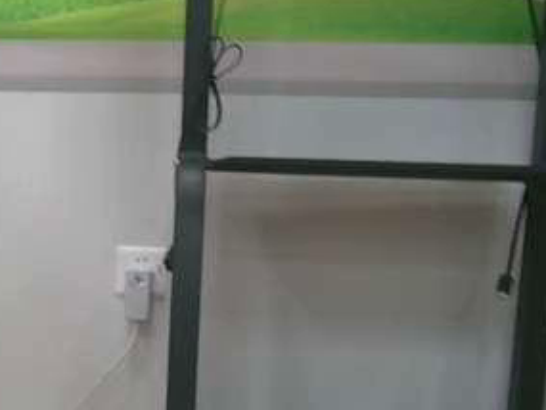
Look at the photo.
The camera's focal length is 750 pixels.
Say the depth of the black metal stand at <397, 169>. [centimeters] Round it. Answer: approximately 97 centimeters
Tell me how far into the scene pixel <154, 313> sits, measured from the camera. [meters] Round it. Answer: approximately 1.26 meters
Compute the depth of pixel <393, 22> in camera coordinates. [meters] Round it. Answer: approximately 1.26 meters
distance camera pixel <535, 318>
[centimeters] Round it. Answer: approximately 118 centimeters
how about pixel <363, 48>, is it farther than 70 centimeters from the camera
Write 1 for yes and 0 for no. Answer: 1
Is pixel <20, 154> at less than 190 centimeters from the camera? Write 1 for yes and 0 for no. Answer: 1
